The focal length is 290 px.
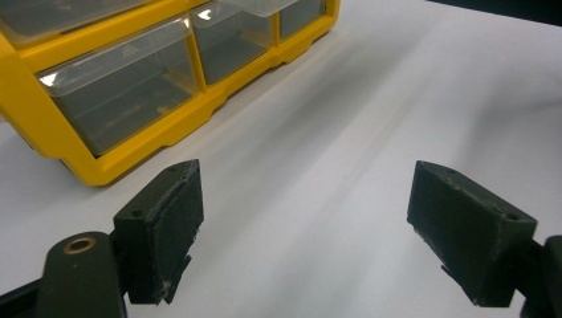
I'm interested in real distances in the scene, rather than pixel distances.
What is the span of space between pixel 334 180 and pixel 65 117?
8.46 inches

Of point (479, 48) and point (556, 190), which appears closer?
point (556, 190)

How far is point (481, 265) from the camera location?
0.07 metres

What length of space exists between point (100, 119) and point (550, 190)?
386 millimetres

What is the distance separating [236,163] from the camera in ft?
0.89

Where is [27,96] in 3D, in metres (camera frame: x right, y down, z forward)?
(-0.152, -0.038, 0.171)

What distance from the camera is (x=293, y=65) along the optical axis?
0.38 metres

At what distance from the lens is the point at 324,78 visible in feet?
1.18

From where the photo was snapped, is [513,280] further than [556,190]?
No

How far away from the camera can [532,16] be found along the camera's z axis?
19.22 inches

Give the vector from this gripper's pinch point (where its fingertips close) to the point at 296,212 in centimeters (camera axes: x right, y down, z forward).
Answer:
(0.3, 3.7, 12.4)

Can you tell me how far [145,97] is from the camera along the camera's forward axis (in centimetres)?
25.0

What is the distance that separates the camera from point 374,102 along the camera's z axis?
1.082 ft

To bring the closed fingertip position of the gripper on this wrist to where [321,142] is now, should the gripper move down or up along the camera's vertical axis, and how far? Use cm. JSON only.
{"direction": "up", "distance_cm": 2.4}

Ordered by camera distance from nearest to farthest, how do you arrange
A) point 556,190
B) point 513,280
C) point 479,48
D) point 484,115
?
1. point 513,280
2. point 556,190
3. point 484,115
4. point 479,48

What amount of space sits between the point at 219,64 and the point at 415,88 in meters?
0.23

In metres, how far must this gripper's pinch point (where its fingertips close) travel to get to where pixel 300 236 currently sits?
0.12

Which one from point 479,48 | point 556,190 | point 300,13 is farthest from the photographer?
point 479,48

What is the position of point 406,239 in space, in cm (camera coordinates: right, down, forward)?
(9.7, 6.2, 22.2)

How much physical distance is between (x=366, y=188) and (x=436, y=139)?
10.3cm

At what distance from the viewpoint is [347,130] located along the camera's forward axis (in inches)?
11.80

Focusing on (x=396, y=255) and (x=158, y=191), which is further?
(x=396, y=255)

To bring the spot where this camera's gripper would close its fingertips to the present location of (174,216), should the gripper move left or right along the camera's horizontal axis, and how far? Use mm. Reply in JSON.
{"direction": "left", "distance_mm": 38}

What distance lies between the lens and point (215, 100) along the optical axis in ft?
1.00

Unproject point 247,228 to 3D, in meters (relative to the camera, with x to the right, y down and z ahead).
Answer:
(-0.027, 0.055, 0.228)

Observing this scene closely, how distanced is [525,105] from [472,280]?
1.164ft

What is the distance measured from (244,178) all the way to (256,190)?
0.02 m
